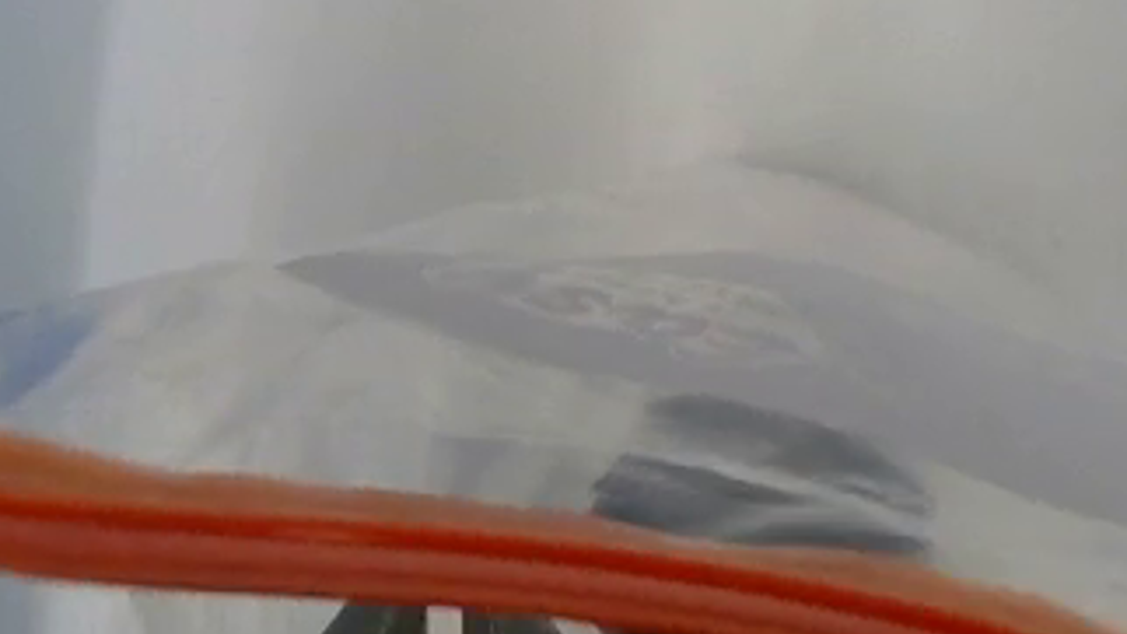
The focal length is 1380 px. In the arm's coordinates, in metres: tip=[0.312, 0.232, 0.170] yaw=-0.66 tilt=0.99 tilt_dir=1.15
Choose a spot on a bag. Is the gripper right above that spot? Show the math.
Bag: at (722, 418)
Going straight down, the gripper lands at: (673, 541)
Gap right in the picture ≈ 0.009 m
Gap up in the picture ≈ 0.026 m
Picture right, in the arm's axes = (cos(yaw), sin(yaw)) = (cos(-0.66), sin(-0.66)) = (0.790, -0.613)
Picture up, in the arm's axes = (-sin(yaw), cos(yaw)) = (0.613, 0.790)
Move = gap right × picture right + gap up × picture up = 0.009 × (0.790, -0.613) + 0.026 × (0.613, 0.790) = (0.023, 0.015) m
Goal = tip + move = (0.312, 0.232) + (0.023, 0.015) = (0.335, 0.247) m
Length of the move = √(0.023² + 0.015²) = 0.027 m
Lined up (within 0.02 m)? 0.027 ≥ 0.02, so no
